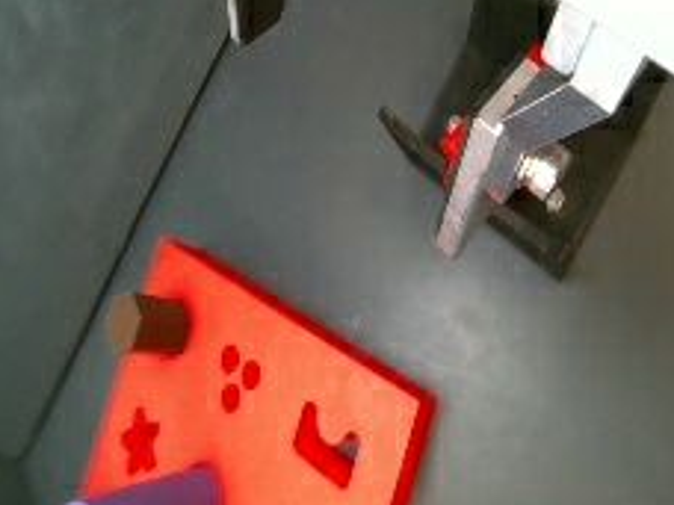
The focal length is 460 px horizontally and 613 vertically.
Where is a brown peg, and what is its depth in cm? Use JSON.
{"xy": [137, 323], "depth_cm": 31.1}
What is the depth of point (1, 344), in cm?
45.1
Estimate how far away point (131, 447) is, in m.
0.36
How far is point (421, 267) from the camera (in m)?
0.33
